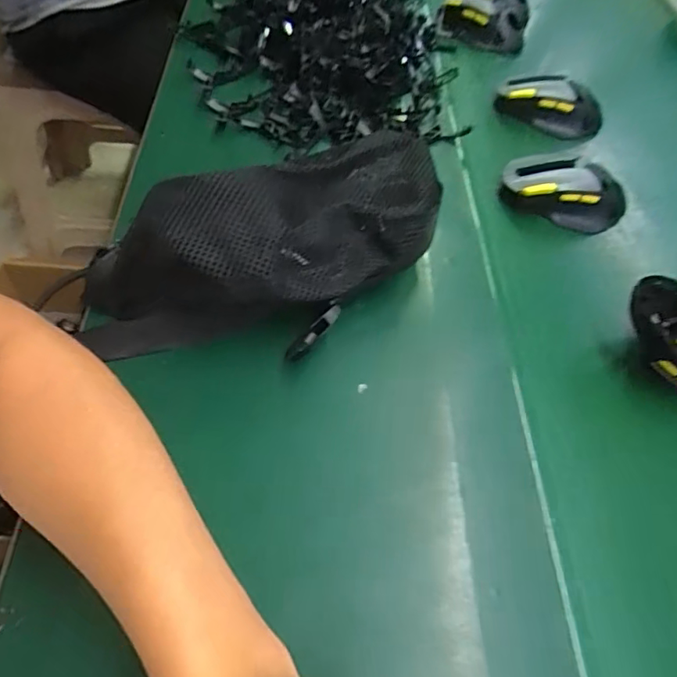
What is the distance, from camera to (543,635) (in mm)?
276

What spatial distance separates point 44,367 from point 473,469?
0.246 meters

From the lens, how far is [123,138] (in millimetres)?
1316

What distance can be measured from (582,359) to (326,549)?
9.88 inches

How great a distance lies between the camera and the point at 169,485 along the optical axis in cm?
25.8

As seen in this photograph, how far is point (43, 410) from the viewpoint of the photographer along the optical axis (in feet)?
0.808

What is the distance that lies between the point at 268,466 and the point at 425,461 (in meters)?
0.097

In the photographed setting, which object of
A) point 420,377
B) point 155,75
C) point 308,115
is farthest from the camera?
point 155,75

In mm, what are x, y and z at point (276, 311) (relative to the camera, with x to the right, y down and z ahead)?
(-41, -18, 346)

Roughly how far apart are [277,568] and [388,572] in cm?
6.1

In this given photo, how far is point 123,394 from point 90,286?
11.5 cm

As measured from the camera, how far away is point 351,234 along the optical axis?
370mm

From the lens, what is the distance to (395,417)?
34.4cm

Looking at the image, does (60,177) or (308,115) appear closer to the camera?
(308,115)

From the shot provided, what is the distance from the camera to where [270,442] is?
12.98 inches

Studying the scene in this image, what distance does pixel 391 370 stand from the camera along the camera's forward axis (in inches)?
14.38

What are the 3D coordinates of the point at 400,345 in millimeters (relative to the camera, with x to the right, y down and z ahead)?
(44, 5, 379)

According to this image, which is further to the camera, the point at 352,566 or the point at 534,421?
the point at 534,421

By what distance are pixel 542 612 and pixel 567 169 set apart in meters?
0.357

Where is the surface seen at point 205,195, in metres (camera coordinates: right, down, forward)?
(-0.086, -0.092, 0.341)

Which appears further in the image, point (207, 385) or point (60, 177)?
point (60, 177)

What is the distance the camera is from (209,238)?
1.057 ft

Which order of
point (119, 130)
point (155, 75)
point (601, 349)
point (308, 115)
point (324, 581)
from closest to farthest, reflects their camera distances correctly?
point (324, 581), point (601, 349), point (308, 115), point (155, 75), point (119, 130)
